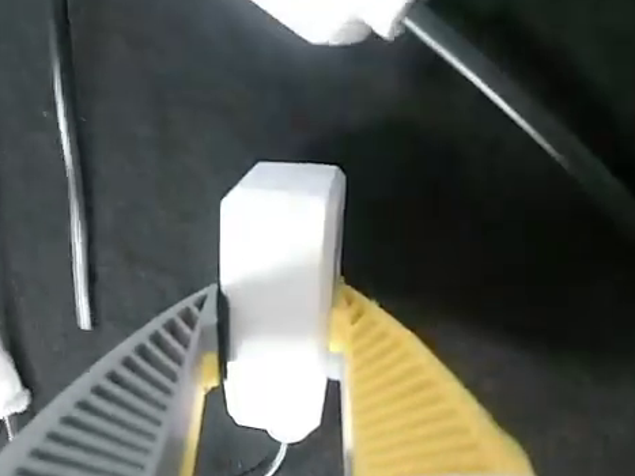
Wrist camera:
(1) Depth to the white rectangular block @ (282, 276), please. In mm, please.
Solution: Around 125 mm.
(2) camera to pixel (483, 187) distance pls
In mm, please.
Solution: I'd say 140 mm.
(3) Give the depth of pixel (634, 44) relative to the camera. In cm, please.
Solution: 11.2 cm, roughly.
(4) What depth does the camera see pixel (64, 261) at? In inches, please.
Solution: 9.8 in, roughly.
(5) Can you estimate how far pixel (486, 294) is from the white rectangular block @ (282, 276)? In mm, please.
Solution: Around 51 mm.
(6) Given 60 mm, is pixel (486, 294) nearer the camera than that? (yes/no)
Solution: No
